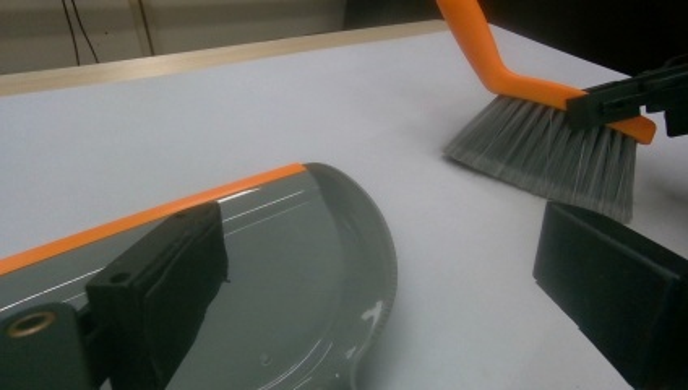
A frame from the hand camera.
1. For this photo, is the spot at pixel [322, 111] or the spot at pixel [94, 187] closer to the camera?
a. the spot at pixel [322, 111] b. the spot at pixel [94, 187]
b
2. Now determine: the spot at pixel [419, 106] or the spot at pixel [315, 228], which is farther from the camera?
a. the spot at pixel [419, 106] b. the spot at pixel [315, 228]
a
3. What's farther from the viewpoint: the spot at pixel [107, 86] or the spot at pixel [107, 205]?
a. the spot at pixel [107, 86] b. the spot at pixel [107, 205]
a
